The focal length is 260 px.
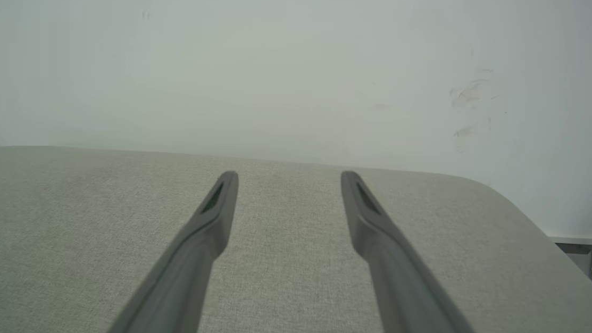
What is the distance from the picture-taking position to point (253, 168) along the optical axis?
46.7cm

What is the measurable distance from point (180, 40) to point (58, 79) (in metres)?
0.38

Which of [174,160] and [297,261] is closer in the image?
[297,261]

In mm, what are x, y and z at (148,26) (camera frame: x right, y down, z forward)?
(-337, -321, 573)

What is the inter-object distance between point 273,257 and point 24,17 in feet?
2.77

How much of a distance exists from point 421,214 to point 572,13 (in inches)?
21.80

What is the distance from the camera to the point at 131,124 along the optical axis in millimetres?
695

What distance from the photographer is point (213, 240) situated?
8.3 cm

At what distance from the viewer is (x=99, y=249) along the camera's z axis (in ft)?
0.92

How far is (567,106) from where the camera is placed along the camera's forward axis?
595mm

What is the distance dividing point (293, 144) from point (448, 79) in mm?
387

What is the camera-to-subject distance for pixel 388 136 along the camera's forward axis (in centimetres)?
66.2

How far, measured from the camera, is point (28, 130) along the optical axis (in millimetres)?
732

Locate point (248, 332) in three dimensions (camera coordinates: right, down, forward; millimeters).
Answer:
(-41, 142, 222)

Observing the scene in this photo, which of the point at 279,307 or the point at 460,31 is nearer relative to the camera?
the point at 279,307

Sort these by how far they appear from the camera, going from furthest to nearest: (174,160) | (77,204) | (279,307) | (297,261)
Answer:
(174,160) > (77,204) > (297,261) > (279,307)

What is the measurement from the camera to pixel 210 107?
0.66 metres

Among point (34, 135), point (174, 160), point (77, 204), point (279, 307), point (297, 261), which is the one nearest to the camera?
point (279, 307)

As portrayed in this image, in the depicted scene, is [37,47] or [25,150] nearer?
[25,150]

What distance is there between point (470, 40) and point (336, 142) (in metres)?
0.36

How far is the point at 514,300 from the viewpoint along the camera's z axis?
0.881ft

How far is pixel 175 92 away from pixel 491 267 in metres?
0.70

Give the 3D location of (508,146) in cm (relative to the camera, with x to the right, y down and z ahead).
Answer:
(52.8, -5.0, 65.3)
